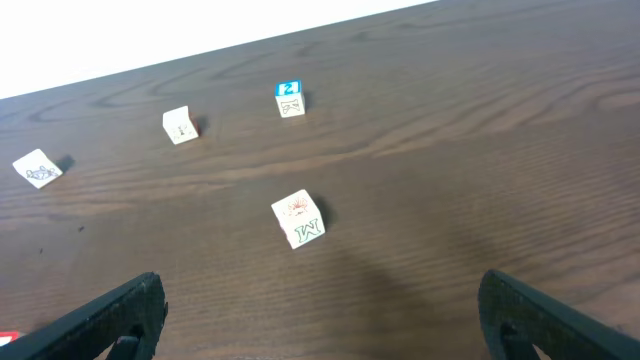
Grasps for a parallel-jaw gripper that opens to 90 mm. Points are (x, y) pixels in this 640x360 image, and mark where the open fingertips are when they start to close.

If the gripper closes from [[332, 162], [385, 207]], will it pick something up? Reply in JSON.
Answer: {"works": false, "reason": "misses"}

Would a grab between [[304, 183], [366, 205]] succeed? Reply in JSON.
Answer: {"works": false, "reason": "misses"}

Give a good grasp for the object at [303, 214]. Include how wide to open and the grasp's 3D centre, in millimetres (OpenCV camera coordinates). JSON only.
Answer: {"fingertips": [[271, 238], [327, 209]], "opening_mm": 53, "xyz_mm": [-14, 38, 271]}

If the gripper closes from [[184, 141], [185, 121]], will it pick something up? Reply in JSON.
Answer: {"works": true}

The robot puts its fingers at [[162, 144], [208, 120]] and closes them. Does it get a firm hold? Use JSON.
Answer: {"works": true}

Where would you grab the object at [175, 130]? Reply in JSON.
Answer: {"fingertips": [[157, 139], [211, 122]]}

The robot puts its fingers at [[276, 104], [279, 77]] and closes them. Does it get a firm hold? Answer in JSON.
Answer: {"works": false, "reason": "finger_hits_object"}

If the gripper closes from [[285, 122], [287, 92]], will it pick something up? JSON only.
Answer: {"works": true}

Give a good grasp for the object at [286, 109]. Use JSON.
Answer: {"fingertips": [[288, 119], [306, 92]]}

